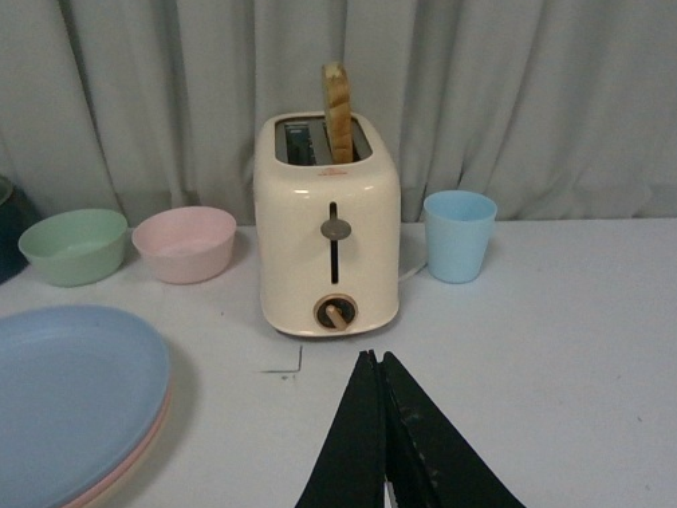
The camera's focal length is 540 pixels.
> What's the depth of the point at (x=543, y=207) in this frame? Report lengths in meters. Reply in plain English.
Close to 0.713 metres.
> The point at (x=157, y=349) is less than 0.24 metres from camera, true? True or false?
False.
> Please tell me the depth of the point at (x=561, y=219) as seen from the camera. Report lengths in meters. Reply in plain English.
0.726 metres or so.
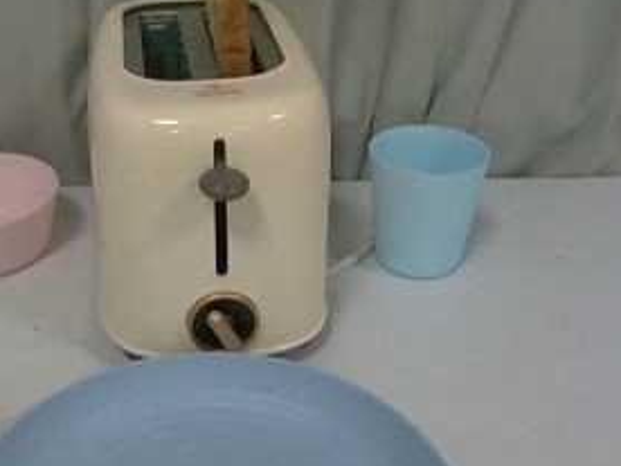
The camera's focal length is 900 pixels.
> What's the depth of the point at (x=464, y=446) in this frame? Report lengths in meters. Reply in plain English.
Close to 0.479 metres.
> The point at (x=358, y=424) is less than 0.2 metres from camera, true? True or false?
False.
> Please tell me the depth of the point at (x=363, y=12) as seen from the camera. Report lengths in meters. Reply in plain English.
0.644 metres or so.
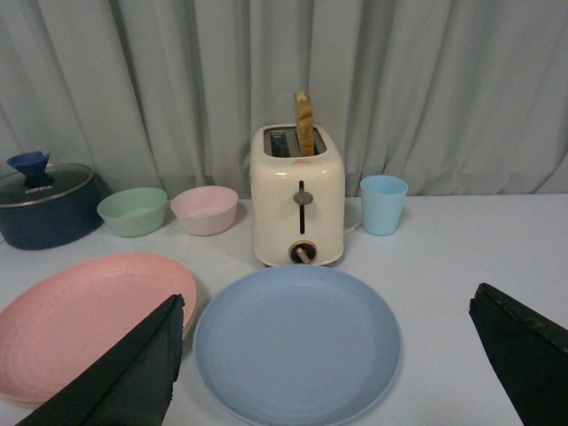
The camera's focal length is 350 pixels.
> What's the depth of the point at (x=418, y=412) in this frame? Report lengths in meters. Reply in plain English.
Close to 0.335 metres.
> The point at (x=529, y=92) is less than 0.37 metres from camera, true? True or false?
False.
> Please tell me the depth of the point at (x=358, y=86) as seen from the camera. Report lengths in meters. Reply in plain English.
0.592 metres or so.
